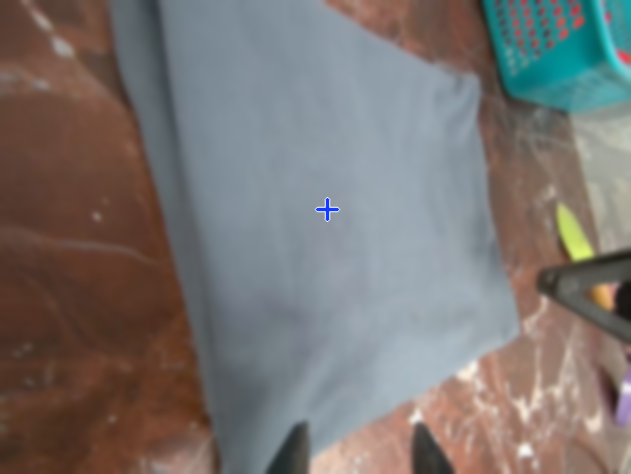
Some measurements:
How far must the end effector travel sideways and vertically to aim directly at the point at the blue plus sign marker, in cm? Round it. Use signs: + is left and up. 1, 5
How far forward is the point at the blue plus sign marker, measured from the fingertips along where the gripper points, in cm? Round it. 8
